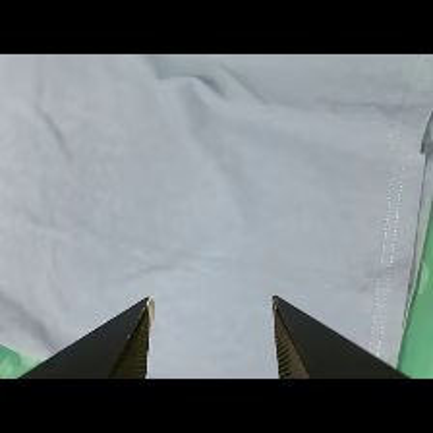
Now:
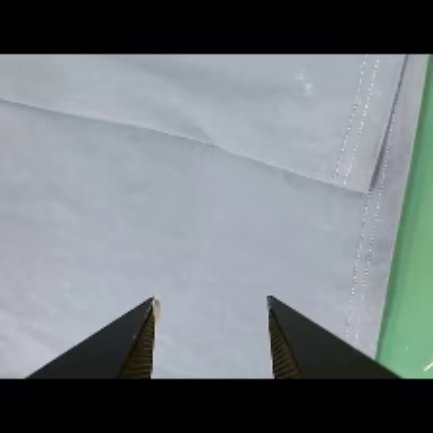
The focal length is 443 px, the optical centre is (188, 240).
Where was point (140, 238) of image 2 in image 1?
[219, 270]
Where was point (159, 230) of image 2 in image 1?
[238, 265]
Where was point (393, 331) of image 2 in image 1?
out of view
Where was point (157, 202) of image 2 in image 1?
[239, 239]
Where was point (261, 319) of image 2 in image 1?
hidden
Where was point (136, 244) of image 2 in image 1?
[215, 275]
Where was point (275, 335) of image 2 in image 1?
on the gripper
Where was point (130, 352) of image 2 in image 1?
on the gripper
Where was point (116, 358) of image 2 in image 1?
on the gripper
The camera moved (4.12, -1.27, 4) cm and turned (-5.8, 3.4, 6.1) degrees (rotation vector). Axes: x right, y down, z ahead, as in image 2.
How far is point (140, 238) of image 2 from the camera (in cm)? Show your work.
In image 1: (219, 270)
Lens distortion: small
With the camera's turn undone = (219, 270) rotated by (5.8, -3.4, -6.1) degrees = (193, 223)
Parallax in x = 193 - 140 = 53 px
Pixels from centre = 193 - 188 = 5 px
Depth = (focal length * move right - pixels from centre * move ahead) / parallax = (443 * 4.12 - 5 * 4) / 53 = (1825.16 - 20) / 53 = 1805.16 / 53 = 34.1 cm
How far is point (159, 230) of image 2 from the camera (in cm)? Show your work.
In image 1: (238, 265)
Lens distortion: small
With the camera's turn undone = (238, 265) rotated by (5.8, -3.4, -6.1) degrees = (212, 216)
Parallax in x = 212 - 159 = 53 px
Pixels from centre = 212 - 188 = 24 px
Depth = (focal length * move right - pixels from centre * move ahead) / parallax = (443 * 4.12 - 24 * 4) / 53 = (1825.16 - 96) / 53 = 1729.16 / 53 = 32.6 cm
